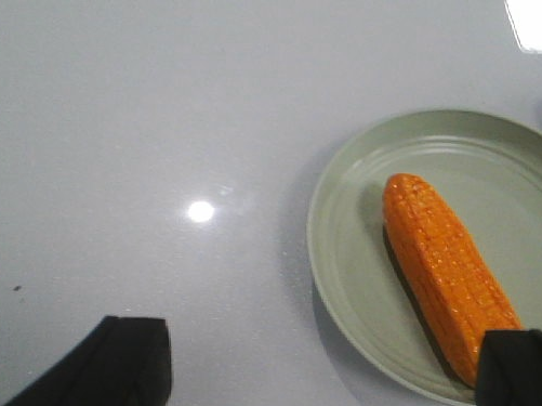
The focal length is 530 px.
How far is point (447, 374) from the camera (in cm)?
29.5
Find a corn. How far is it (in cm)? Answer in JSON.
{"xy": [463, 302], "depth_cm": 27.9}
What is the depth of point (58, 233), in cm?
32.3
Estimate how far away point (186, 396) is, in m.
0.287
